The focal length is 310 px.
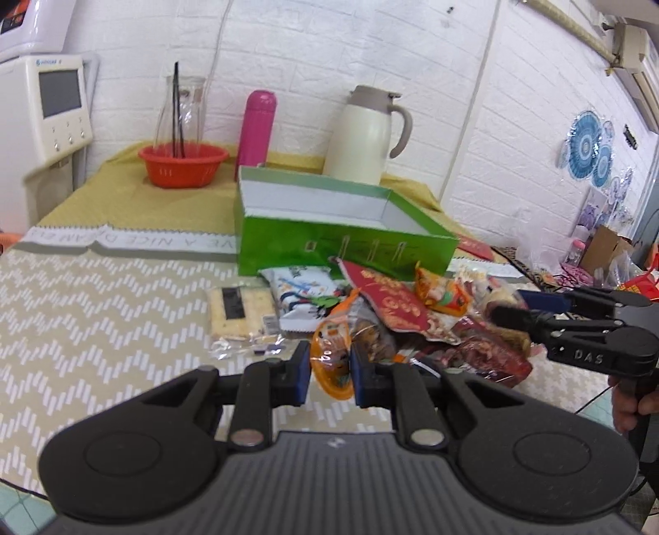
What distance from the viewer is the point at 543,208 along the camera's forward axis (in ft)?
3.35

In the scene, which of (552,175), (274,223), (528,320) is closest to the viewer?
(528,320)

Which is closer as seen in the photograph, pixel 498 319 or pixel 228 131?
pixel 498 319

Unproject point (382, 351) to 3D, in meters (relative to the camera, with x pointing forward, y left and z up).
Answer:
(0.222, -0.032, -0.058)

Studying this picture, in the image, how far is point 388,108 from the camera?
1.886ft

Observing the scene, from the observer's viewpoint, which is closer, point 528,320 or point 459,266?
point 528,320

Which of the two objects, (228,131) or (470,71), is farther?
(470,71)

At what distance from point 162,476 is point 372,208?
0.55 m

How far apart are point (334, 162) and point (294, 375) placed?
1.971ft

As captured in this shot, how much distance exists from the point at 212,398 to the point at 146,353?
16.2 centimetres

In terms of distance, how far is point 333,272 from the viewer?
32.0cm

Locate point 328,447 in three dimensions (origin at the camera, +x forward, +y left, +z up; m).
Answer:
(0.057, 0.002, -0.036)

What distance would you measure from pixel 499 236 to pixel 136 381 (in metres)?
1.14

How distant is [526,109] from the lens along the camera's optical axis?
760 millimetres

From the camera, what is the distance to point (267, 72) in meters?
0.56

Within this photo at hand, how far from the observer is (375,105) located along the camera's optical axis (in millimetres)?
566

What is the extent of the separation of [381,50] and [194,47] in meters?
0.43

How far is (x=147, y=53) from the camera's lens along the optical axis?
17.25 inches

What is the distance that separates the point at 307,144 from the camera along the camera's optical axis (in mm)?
680

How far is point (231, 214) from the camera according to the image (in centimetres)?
44.6

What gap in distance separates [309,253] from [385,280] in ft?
0.28

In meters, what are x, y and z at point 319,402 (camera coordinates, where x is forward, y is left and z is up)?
(0.209, 0.015, -0.094)

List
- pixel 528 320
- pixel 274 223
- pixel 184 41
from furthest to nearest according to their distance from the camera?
pixel 184 41 → pixel 274 223 → pixel 528 320
